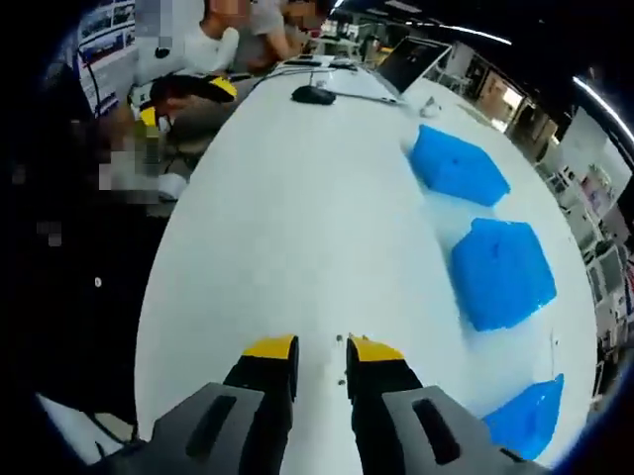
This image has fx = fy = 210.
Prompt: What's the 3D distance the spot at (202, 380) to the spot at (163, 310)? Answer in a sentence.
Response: The direct distance between the spot at (202, 380) and the spot at (163, 310) works out to 7.5 centimeters.

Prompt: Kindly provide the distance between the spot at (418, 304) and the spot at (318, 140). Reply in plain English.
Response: Straight-line distance, the spot at (418, 304) to the spot at (318, 140): 27.4 centimeters.

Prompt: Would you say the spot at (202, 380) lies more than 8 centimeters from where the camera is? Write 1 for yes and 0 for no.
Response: 1

